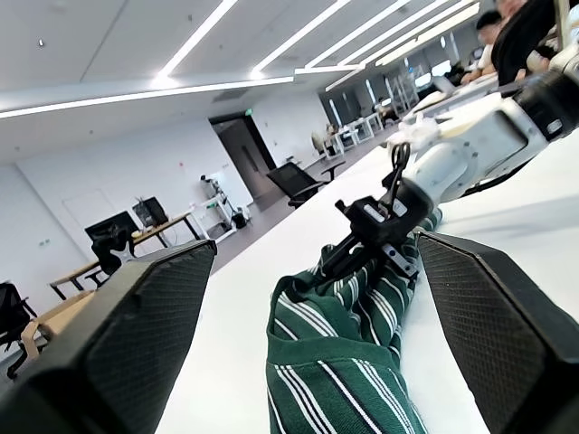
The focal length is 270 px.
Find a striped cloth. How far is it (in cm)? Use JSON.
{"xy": [332, 368], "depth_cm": 20.2}
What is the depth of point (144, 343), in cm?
6.2
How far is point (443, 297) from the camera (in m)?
0.083
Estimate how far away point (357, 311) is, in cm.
27.5
